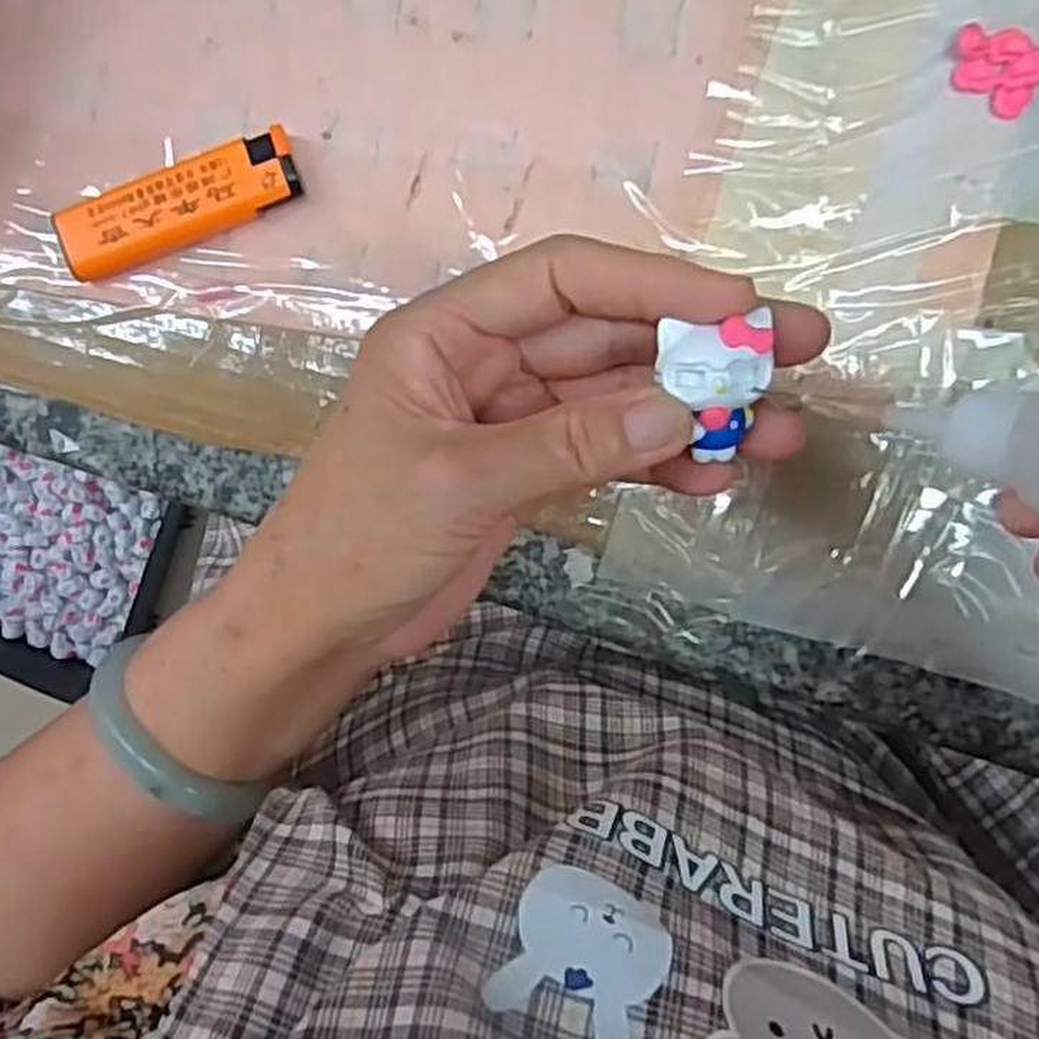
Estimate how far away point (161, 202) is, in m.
0.289
